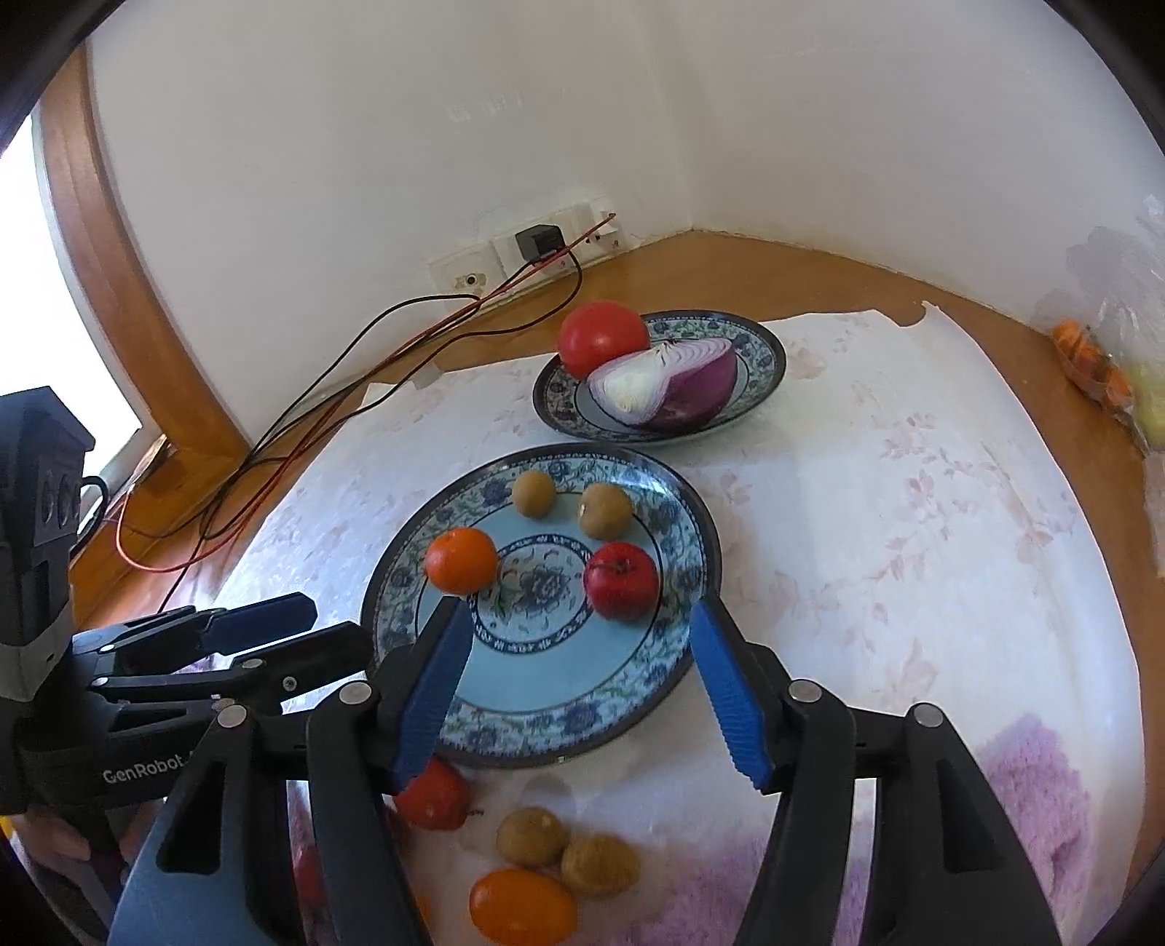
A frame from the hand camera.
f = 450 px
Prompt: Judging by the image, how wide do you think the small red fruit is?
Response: The width of the small red fruit is 3.0 centimetres.

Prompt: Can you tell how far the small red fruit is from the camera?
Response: In this image, the depth of the small red fruit is roughly 16.7 centimetres.

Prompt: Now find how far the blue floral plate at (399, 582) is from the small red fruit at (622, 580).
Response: The small red fruit and the blue floral plate are 12.8 centimetres apart.

